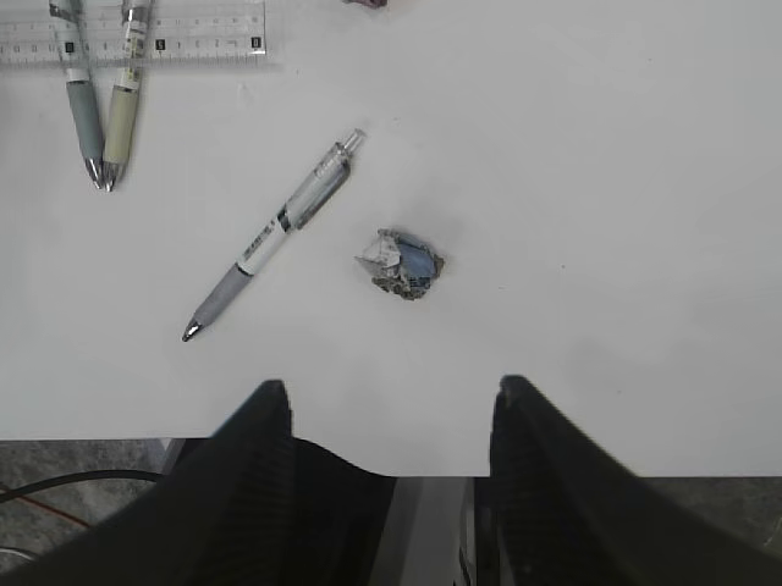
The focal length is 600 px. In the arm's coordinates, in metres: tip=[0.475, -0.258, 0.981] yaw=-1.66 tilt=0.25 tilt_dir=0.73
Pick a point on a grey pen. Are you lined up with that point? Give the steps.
Grey pen: pixel (321, 183)
Where the gripper would land: (448, 224)
Offset right in the picture ≈ -0.064 m
Offset up in the picture ≈ 0.019 m
Picture right, in the arm's axes = (cos(yaw), sin(yaw)) = (cos(-1.66), sin(-1.66)) = (-0.089, -0.996)
Picture up, in the arm's axes = (-sin(yaw), cos(yaw)) = (0.996, -0.089)
Move = offset right × picture right + offset up × picture up = -0.064 × (-0.089, -0.996) + 0.019 × (0.996, -0.089) = (0.025, 0.062) m
New position = tip + move = (0.475, -0.258) + (0.025, 0.062) = (0.500, -0.196) m
Length of the move = √(0.025² + 0.062²) = 0.067 m
Lined up (within 0.02 m)? 0.067 ≥ 0.02, so no
